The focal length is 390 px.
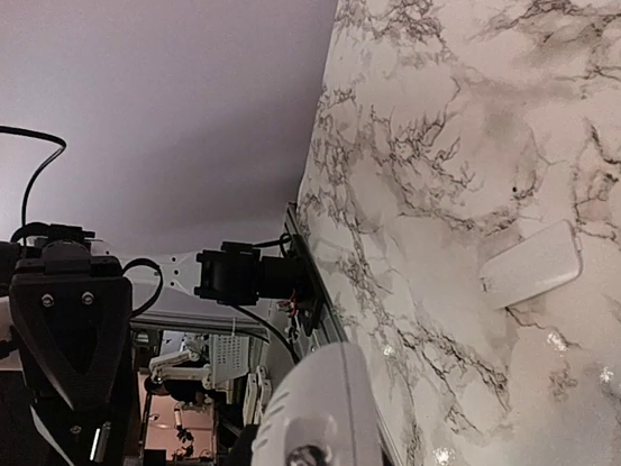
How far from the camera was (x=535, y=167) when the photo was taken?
0.171m

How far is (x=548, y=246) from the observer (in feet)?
0.512

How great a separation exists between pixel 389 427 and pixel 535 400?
0.154m

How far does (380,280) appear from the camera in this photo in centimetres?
33.4

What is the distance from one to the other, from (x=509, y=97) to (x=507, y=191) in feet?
0.178

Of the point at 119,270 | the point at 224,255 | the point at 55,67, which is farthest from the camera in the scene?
the point at 55,67

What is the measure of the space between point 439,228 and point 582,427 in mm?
160

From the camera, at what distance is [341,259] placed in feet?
1.424

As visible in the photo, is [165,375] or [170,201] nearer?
[170,201]

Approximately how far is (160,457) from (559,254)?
375.4 centimetres

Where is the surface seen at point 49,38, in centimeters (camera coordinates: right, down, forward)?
(-46.4, -35.5, 52.6)

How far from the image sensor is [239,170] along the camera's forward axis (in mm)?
705

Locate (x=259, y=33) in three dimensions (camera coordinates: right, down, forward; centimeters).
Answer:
(-8.4, -34.3, 60.1)

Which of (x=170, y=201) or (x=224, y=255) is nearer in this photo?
(x=224, y=255)

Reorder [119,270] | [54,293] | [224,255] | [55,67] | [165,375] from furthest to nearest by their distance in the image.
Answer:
[165,375] > [55,67] > [224,255] > [119,270] > [54,293]

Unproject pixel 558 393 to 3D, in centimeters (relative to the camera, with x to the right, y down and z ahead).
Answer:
(11.1, 7.0, 13.8)

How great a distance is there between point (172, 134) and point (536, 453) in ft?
2.240

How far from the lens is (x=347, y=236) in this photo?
0.428m

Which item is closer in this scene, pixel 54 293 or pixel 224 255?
pixel 54 293

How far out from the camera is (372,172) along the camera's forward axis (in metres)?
0.377

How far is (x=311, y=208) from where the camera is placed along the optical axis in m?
0.592

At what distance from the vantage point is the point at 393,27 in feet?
1.134

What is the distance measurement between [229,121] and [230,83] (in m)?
0.069
